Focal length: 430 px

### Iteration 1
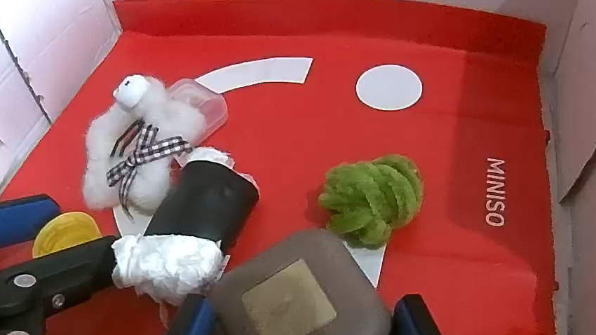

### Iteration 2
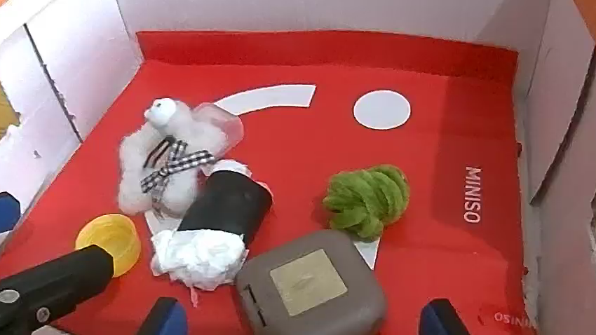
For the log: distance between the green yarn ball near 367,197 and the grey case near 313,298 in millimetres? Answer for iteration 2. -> 49 mm
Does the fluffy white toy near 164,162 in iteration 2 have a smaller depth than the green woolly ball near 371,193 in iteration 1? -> no
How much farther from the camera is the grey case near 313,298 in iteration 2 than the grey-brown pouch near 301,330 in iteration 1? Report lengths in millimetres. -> 32 mm
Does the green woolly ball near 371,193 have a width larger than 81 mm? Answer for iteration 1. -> no
